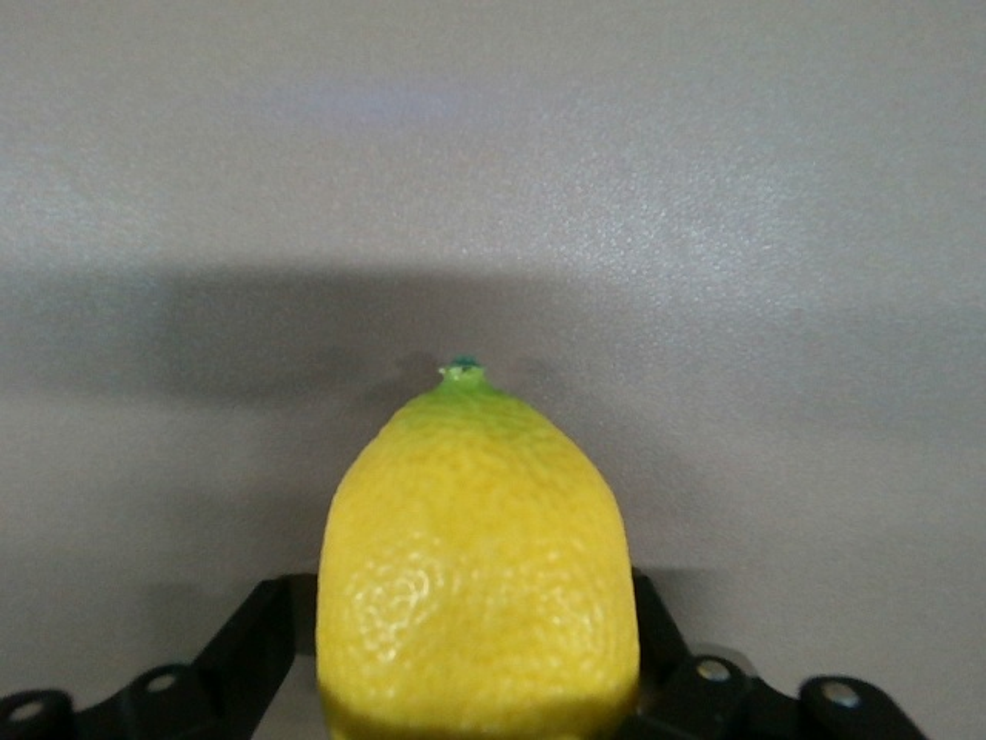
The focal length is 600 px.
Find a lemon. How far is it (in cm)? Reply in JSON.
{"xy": [478, 617], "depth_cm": 8.5}
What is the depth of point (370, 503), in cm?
9.5
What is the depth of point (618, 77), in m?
0.13
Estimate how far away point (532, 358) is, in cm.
13.5
